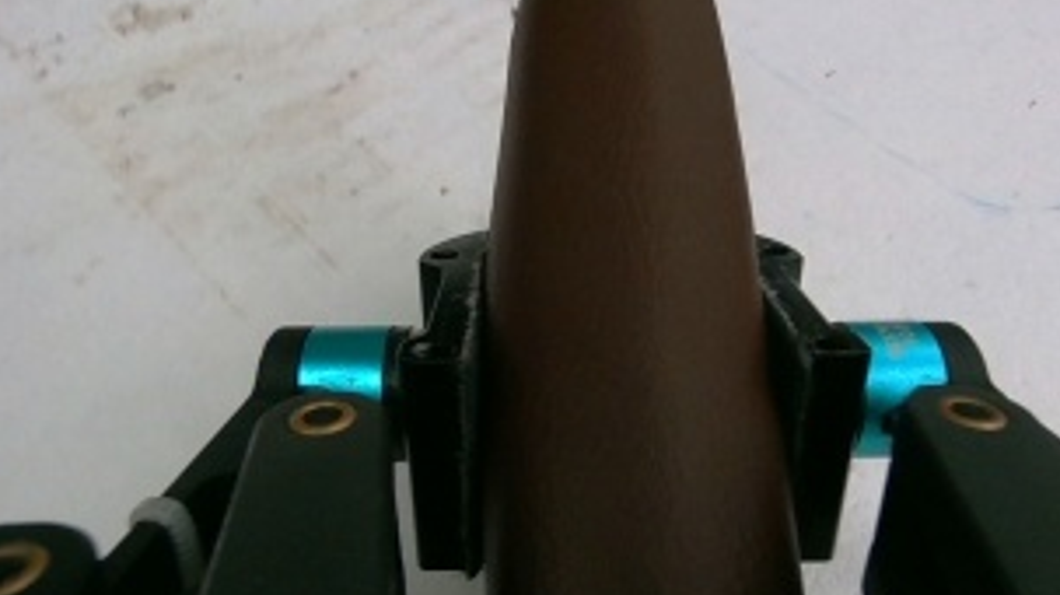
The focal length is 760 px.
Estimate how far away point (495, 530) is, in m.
0.085
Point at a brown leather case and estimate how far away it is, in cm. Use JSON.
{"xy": [641, 565], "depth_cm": 7.5}
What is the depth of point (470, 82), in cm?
20.8
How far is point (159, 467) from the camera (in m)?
0.146
